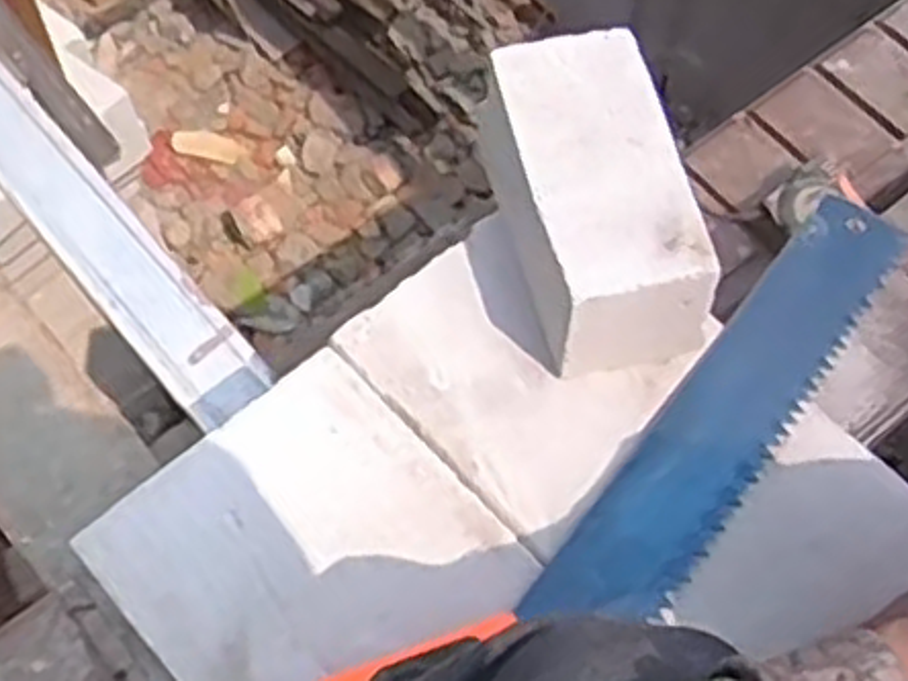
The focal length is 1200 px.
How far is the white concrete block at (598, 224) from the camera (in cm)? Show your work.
Edges: (541, 39), (655, 362)
Actual size ≈ 22.4 cm
Size in the image = √((655 − 541)² + (362 − 39)²) = 343 px
Distance = focal length × actual size / size in the image = 1200 × 22.4 / 343 = 78.4 cm
